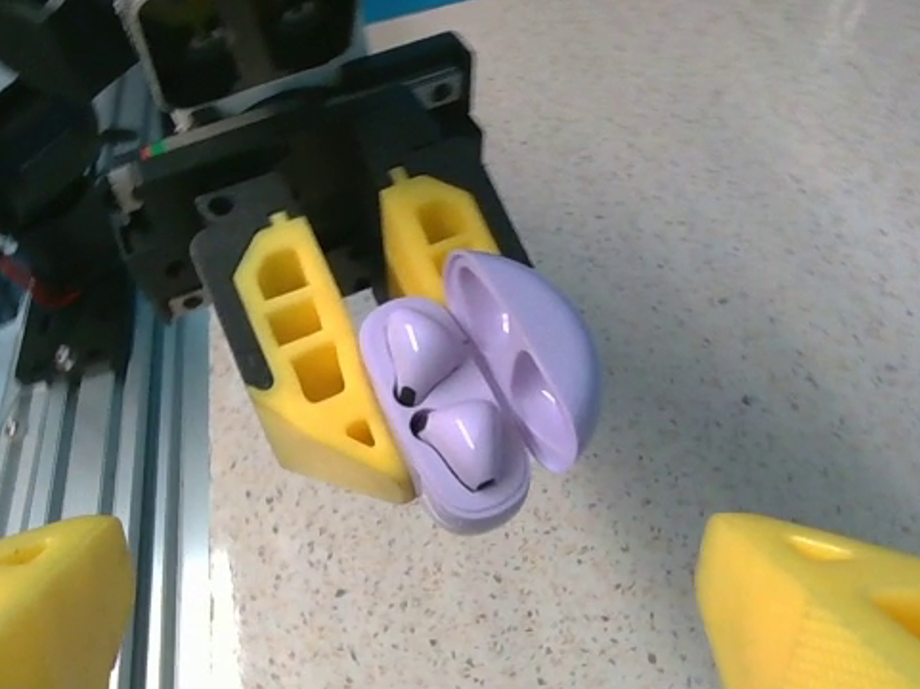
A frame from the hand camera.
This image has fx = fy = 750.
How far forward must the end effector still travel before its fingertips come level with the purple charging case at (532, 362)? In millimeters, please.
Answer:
Around 49 mm to go.
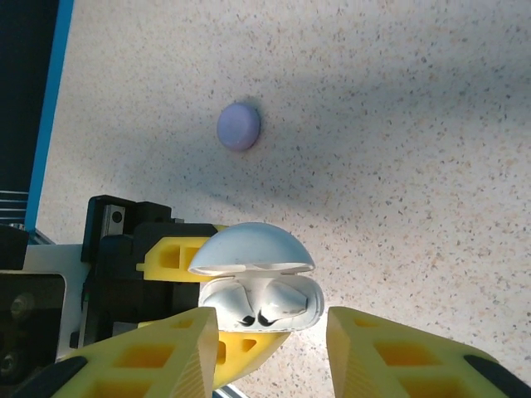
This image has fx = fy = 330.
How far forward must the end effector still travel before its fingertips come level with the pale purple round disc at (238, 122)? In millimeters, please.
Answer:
Around 258 mm to go.
